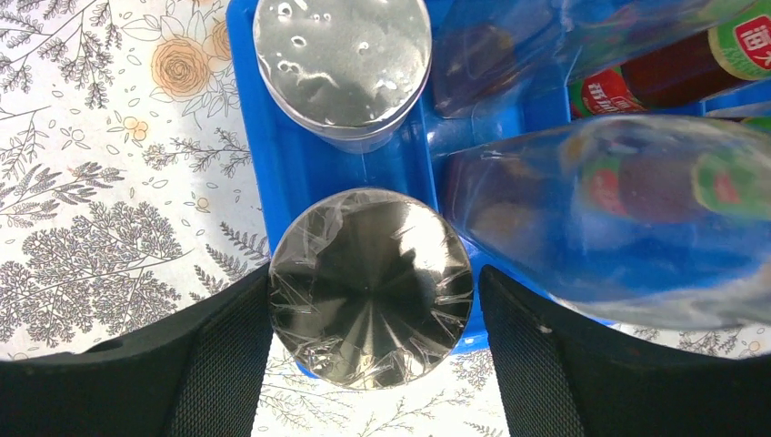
[request] left or right of the jaws: the blue tray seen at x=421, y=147
Answer in a sentence.
[reply] The side of the gripper that the blue tray is on is the right.
[request] Does the bottle seen at x=718, y=59 appear on the right-hand side relative to the gripper?
[reply] Yes
[request] Along the tool's pointing axis, how far past the tip is the blue tray? Answer in a sentence.
[reply] The forward offset of the blue tray from the gripper's fingertips along the gripper's axis is 4.0 inches.
[request] I need the approach-axis distance from the fingertips to the bottle seen at x=718, y=59. Answer in a sentence.
[reply] The forward distance from the fingertips along the gripper's axis to the bottle seen at x=718, y=59 is 2.5 inches.
